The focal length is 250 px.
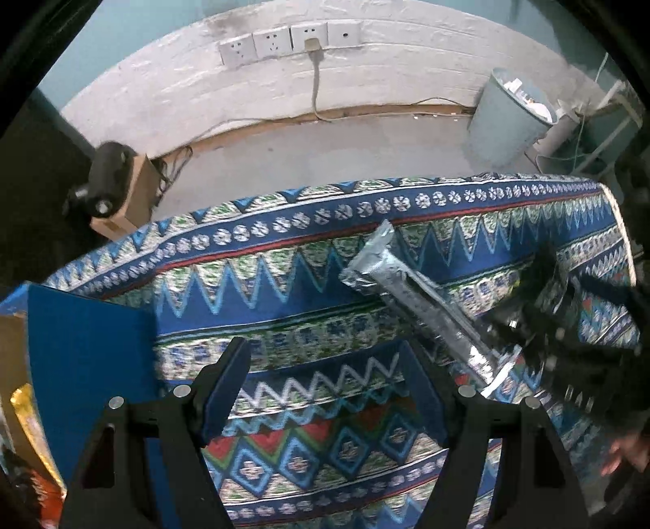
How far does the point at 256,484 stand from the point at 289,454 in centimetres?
3.7

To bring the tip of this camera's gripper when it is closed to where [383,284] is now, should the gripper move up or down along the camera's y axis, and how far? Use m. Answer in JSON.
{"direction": "up", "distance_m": 0.029}

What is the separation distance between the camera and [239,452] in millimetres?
129

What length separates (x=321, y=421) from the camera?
5.71 inches

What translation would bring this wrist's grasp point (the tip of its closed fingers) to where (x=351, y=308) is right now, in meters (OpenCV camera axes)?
(0.019, -0.012, 0.033)

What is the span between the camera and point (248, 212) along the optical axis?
0.532ft

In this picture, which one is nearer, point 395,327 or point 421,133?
point 395,327

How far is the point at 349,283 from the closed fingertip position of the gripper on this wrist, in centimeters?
4.0

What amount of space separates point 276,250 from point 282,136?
63.4 cm

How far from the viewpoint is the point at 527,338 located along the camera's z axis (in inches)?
5.19

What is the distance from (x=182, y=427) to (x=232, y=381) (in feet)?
0.11

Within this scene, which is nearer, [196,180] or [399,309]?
[399,309]

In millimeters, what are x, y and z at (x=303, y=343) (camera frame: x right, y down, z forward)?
(-13, 45, 156)

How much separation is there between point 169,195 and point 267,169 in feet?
1.05

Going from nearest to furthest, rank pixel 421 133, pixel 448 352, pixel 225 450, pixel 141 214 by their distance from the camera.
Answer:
pixel 225 450, pixel 448 352, pixel 141 214, pixel 421 133

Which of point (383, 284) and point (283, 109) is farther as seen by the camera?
point (283, 109)

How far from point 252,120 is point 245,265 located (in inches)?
26.02

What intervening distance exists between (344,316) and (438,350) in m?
0.07

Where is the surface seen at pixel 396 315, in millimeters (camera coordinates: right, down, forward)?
(49, 27, 162)

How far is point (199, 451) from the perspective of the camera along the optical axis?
0.160ft

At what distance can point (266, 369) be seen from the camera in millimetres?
148

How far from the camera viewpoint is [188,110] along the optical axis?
19.98 inches

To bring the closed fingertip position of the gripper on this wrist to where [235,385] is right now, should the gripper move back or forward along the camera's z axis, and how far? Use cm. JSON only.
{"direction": "back", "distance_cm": 4.2}

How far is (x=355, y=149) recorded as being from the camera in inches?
24.94

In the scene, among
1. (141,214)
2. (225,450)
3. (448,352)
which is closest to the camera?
(225,450)

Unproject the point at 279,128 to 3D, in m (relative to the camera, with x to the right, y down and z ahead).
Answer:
(-0.134, -0.442, 0.659)

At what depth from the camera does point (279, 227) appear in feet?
0.53
